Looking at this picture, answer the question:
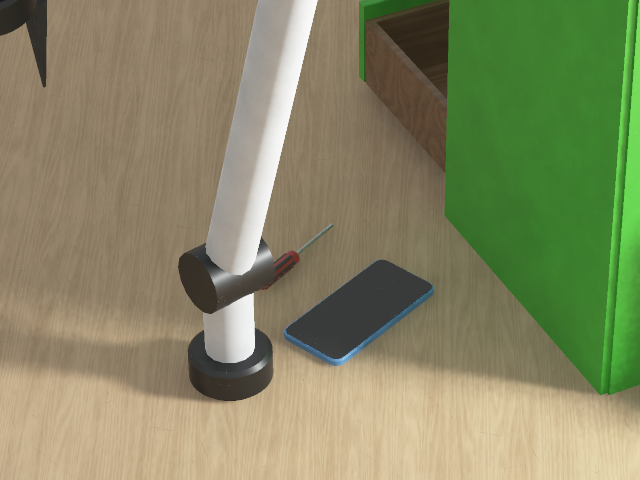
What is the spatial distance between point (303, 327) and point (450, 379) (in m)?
0.151

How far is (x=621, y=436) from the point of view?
236.4 centimetres

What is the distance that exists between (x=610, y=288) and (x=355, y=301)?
0.283 meters

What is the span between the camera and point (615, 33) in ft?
7.152

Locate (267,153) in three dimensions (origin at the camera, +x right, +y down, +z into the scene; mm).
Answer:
(-44, -72, 2201)

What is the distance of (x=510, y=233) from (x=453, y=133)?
4.82 inches

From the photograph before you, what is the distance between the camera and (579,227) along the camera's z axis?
2347mm

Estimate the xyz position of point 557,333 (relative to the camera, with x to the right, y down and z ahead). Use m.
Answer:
(0.221, 0.087, 2.454)

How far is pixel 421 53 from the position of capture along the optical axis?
2778 mm

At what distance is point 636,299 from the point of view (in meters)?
2.349

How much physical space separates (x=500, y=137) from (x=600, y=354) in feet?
0.740

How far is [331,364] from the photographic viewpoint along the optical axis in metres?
2.442

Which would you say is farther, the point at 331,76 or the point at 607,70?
the point at 331,76

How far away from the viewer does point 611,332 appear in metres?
2.365

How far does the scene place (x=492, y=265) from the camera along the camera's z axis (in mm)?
2547

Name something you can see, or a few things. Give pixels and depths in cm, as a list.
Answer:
- phone (358, 312): 249.1 cm

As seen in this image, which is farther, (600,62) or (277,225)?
(277,225)

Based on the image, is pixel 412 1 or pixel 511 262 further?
pixel 412 1
